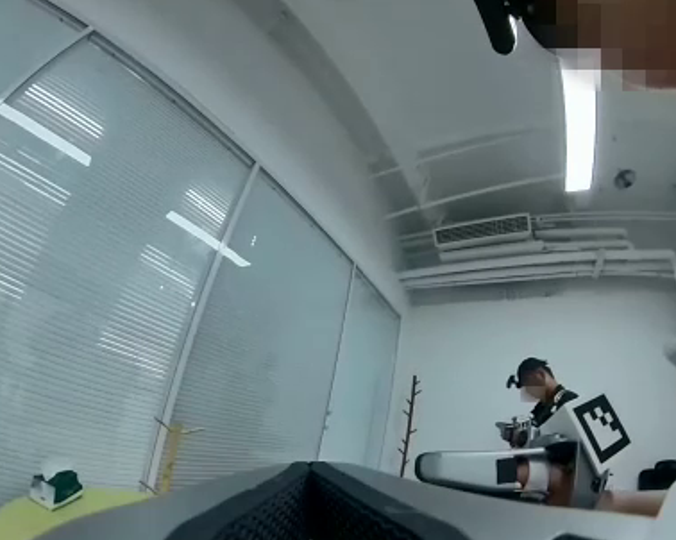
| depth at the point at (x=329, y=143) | 7 ft |
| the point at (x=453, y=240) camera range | 8 ft |
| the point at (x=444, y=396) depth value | 8 ft |
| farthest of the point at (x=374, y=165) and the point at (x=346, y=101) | the point at (x=374, y=165) |
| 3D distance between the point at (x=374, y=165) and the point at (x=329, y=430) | 8 ft |
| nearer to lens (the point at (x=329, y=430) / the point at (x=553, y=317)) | the point at (x=329, y=430) |
